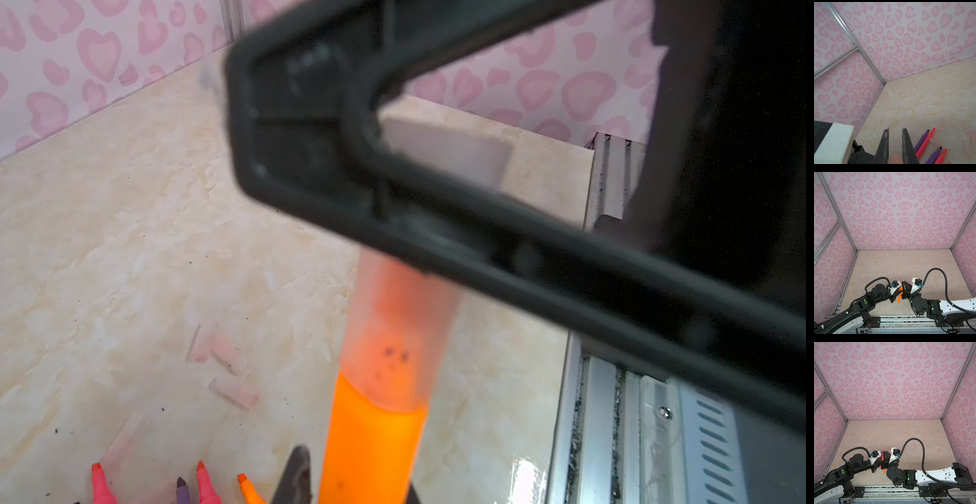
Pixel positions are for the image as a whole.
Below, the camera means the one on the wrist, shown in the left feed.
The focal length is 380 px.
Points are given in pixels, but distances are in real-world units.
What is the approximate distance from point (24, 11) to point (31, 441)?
0.52m

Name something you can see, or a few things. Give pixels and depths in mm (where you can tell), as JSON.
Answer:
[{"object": "slim orange marker pen", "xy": [364, 443], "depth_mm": 60}, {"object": "small translucent plastic cap", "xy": [398, 337]}]

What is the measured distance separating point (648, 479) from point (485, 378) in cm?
12.8

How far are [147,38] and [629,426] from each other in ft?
2.74

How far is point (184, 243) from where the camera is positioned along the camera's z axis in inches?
15.20

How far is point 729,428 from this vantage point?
1.174ft

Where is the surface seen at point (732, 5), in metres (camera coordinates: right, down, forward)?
(0.039, -0.027, 0.053)

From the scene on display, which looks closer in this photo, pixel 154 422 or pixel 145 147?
pixel 154 422

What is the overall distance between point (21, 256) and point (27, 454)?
21.3cm

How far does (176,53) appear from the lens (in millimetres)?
663

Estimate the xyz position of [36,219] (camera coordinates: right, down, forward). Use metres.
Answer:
(-0.421, -0.035, 0.369)

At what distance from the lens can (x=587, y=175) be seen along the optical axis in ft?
1.92

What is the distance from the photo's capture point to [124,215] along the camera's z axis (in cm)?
39.5

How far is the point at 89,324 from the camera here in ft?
1.00

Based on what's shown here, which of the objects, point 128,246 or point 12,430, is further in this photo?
point 128,246

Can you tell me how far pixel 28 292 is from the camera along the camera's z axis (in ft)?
1.03

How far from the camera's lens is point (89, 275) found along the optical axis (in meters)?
0.34
